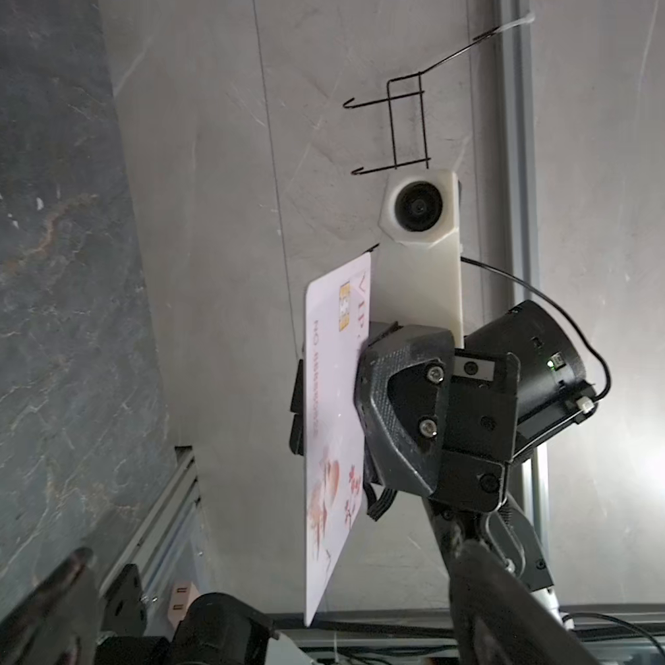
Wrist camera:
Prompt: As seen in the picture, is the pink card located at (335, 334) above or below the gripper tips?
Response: Above.

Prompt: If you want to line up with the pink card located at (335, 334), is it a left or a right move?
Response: right

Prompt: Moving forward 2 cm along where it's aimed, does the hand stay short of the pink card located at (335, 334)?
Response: Yes.

